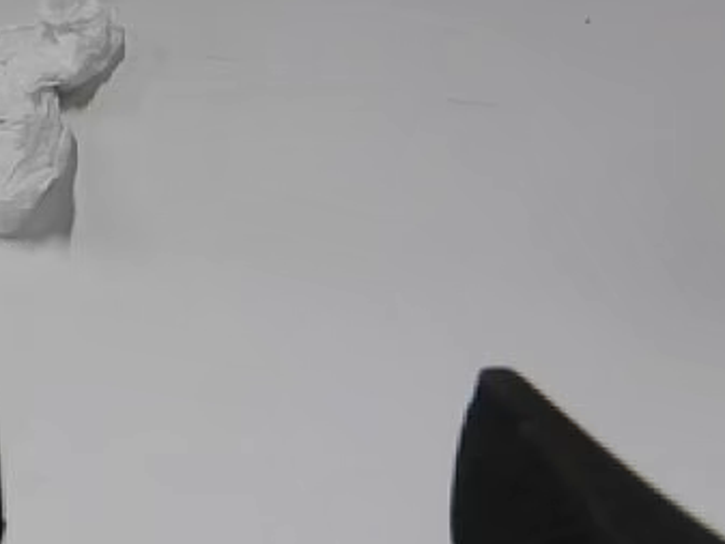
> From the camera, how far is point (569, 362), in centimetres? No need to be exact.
40 centimetres
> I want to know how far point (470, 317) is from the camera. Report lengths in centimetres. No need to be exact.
40 centimetres
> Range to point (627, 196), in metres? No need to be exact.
0.46 metres
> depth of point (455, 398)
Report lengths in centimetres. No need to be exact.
38 centimetres
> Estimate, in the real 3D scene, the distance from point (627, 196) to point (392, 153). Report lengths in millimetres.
99 millimetres
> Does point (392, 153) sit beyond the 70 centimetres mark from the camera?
no
